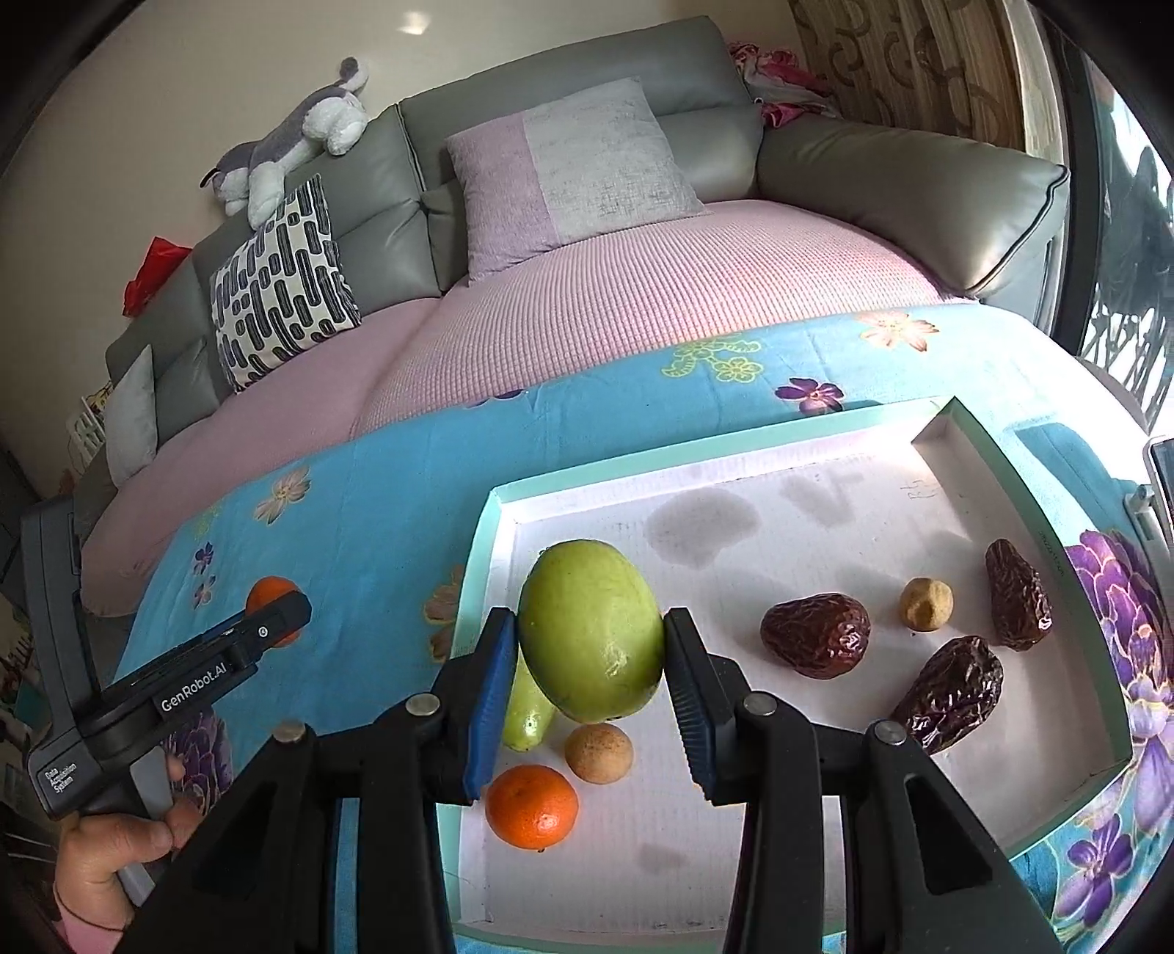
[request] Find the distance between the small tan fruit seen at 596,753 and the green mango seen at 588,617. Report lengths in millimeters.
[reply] 80 millimeters.
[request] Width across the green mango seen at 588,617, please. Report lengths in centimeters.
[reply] 3.7 centimeters.
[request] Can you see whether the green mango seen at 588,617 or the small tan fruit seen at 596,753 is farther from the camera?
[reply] The small tan fruit.
